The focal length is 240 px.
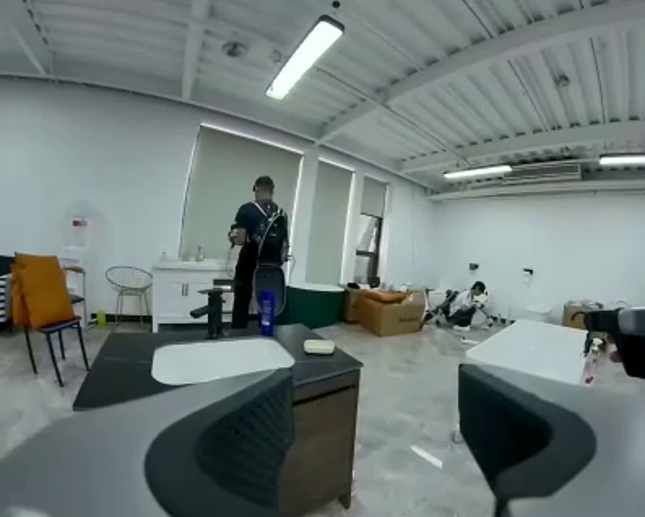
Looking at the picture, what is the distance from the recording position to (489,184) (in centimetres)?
412.3

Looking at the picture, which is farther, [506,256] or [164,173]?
[506,256]

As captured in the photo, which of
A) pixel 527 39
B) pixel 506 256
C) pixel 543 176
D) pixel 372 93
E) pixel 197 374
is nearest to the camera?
pixel 197 374

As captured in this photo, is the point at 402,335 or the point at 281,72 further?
the point at 402,335

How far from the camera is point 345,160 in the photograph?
424.9cm

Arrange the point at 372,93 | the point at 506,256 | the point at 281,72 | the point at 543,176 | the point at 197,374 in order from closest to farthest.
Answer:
the point at 197,374 < the point at 281,72 < the point at 372,93 < the point at 543,176 < the point at 506,256

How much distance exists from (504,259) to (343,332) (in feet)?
11.290

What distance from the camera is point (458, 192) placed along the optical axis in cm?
459.8

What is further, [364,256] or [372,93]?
[364,256]

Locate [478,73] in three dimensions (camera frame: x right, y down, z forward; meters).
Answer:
(1.392, -1.809, 1.679)

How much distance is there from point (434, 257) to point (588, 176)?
3.662m

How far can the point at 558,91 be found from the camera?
1.412 meters

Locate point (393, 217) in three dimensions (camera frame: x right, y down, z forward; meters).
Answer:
(1.428, -0.852, 4.779)

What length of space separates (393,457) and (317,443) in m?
0.775

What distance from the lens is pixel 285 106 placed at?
10.177 ft

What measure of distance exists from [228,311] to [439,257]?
4473 millimetres

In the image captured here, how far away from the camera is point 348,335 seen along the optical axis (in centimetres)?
318.8

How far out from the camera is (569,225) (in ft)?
9.445

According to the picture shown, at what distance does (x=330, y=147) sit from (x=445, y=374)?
3573 mm

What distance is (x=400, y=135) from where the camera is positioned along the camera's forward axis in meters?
3.388

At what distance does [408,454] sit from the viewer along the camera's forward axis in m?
1.158

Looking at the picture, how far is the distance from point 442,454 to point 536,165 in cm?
417.3

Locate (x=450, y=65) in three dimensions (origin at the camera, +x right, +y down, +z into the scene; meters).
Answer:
(1.016, -1.698, 1.580)
